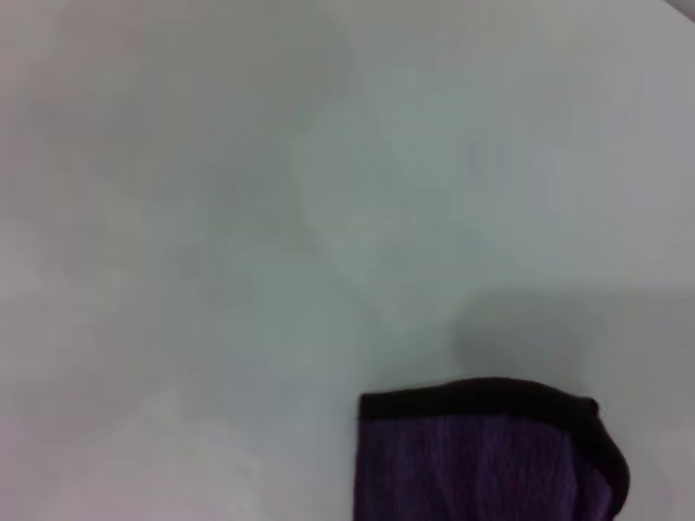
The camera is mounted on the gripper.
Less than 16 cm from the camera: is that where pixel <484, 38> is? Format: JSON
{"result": false}
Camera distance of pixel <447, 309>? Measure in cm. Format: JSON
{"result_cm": 23.7}
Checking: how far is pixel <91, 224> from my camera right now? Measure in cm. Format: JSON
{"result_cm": 22.3}
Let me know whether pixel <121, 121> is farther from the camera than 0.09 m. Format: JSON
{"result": true}
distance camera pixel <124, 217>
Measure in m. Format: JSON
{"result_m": 0.224}
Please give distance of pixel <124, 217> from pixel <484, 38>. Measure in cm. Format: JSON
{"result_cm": 14.4}
